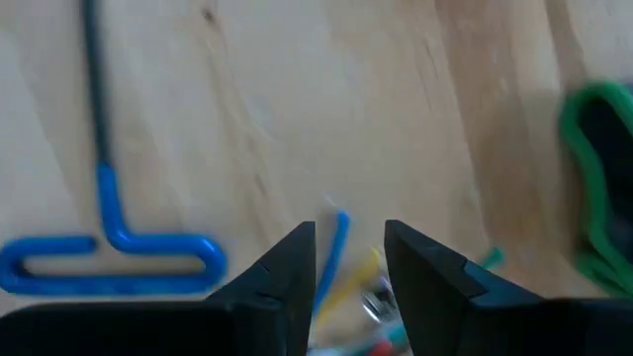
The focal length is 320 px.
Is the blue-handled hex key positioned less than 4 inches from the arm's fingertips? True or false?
false
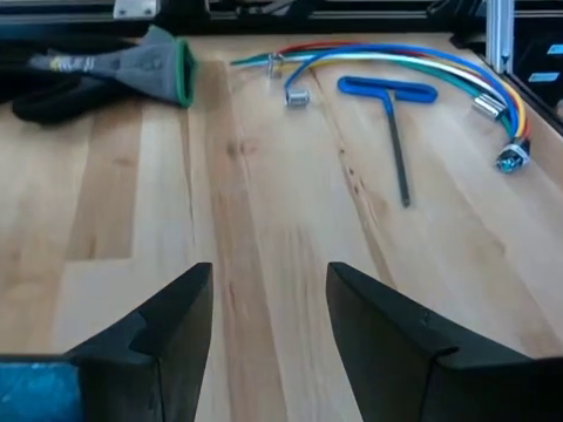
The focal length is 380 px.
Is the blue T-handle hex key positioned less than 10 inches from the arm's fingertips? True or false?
false
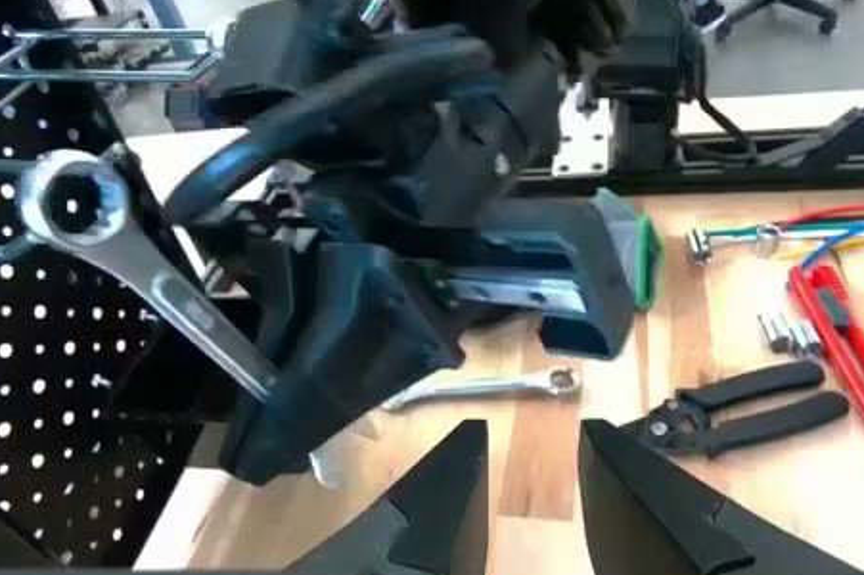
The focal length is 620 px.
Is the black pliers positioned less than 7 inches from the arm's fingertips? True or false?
false
